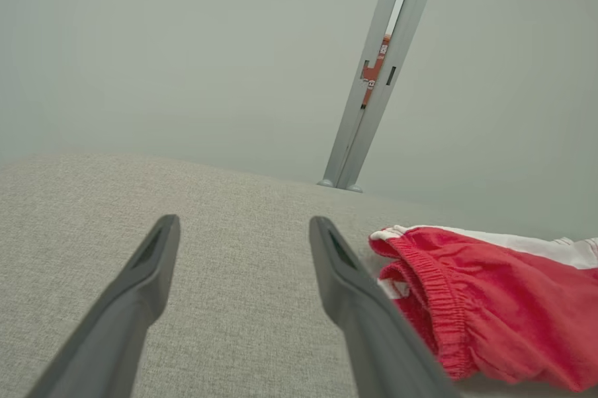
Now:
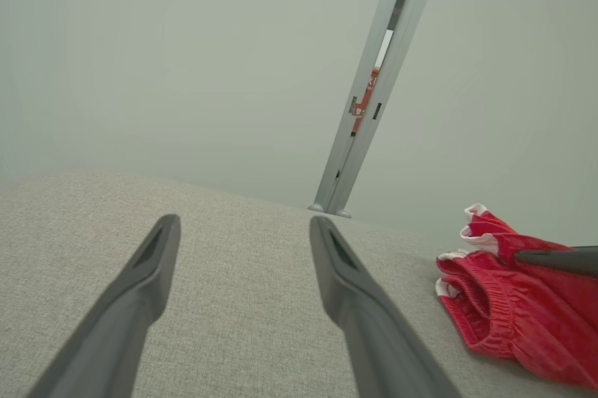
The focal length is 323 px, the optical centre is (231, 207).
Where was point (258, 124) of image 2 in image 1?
[262, 95]
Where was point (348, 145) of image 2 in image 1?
[359, 115]
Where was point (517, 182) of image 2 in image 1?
[541, 149]
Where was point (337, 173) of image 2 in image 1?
[348, 145]
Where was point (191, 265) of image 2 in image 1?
[193, 252]
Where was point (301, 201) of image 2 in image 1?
[311, 176]
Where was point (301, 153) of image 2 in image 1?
[309, 124]
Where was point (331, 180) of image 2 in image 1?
[341, 152]
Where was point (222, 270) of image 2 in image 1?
[228, 257]
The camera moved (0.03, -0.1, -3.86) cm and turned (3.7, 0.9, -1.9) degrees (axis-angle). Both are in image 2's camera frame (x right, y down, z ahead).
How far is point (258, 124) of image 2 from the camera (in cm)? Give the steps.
Match in image 1: (262, 95)
Lens distortion: small
Without the rotation = (262, 95) rotated by (-3.7, -0.9, 1.9) degrees = (260, 119)
Shift in y = 119 - 124 = -5 px, too small to triangulate
Depth: about 73.0 cm
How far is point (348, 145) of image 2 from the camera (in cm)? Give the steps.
Match in image 1: (359, 115)
Lens distortion: small
Without the rotation = (359, 115) rotated by (-3.7, -0.9, 1.9) degrees = (354, 142)
Shift in x = 354 - 348 = 6 px, too small to triangulate
Depth: about 73.2 cm
